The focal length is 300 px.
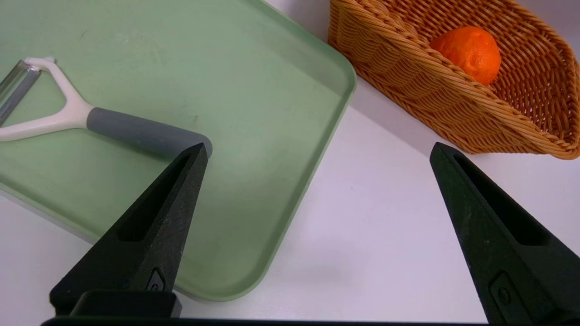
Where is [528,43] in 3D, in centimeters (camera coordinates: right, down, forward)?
(28.9, -15.0, 35.7)

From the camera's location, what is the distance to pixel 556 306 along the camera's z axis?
2.41 inches

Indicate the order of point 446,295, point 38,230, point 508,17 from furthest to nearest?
point 508,17 → point 446,295 → point 38,230

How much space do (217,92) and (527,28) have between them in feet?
1.227

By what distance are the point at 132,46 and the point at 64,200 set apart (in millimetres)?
138

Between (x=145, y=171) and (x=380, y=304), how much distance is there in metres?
0.212

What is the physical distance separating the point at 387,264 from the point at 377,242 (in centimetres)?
2.0

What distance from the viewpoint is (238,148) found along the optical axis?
9.73 inches

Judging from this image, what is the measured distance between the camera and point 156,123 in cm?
21.2

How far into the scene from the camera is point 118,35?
249mm

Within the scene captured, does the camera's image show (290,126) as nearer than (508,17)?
Yes

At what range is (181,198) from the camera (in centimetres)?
9.3

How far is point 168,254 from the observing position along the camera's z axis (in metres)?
0.083

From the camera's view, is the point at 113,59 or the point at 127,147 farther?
the point at 113,59

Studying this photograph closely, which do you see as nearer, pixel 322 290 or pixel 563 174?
pixel 322 290

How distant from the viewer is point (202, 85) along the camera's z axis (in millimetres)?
258

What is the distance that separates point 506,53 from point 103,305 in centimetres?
47.0

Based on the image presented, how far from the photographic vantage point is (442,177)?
4.39 inches

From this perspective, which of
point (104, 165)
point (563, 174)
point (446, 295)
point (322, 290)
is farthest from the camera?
point (563, 174)

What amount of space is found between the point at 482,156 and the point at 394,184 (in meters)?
0.148

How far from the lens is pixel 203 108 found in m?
0.250

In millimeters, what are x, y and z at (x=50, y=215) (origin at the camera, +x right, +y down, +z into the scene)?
(-151, 31, 182)

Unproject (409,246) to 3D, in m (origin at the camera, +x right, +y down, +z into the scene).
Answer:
(0.109, 0.075, 0.271)
